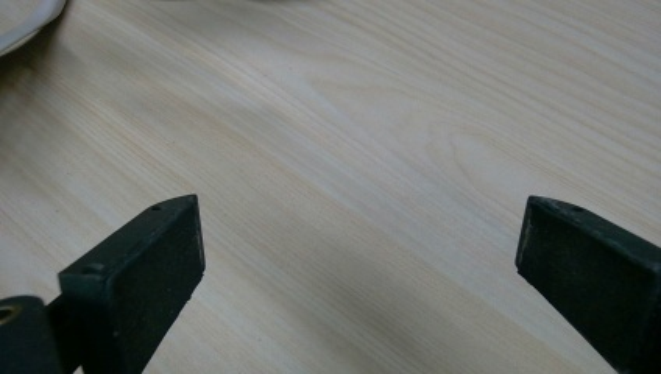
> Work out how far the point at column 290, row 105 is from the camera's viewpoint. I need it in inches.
about 7.8 in
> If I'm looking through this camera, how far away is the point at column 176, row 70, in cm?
about 20.8 cm
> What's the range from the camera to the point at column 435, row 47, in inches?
about 8.3 in
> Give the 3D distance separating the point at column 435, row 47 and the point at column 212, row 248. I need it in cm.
about 17.7 cm
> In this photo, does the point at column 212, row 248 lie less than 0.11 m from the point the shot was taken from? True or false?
false
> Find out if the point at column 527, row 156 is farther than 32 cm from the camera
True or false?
false
